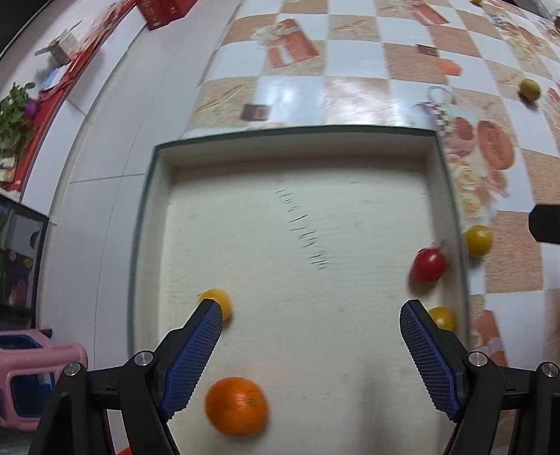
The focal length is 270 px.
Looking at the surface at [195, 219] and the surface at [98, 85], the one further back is the surface at [98, 85].
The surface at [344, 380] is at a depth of 152 mm.
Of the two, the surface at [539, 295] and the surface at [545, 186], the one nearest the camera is the surface at [539, 295].
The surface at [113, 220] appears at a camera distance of 943 mm.
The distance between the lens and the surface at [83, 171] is 1080 mm.
